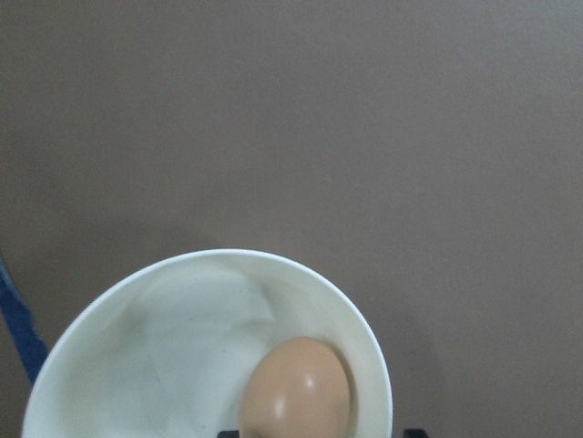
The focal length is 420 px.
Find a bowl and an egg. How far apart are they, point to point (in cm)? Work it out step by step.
Bowl: pixel (157, 360), depth ≈ 17.5 cm
Egg: pixel (296, 396), depth ≈ 16.0 cm
Difference across the image ≈ 5.8 cm
Depth difference = 17.5 - 16.0 = 1.5 cm
Distance = √(difference across the image² + depth difference²) = √(5.8² + 1.5²) = 6.0 cm
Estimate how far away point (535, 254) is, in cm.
22.9
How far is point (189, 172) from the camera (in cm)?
18.3
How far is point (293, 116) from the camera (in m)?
0.194
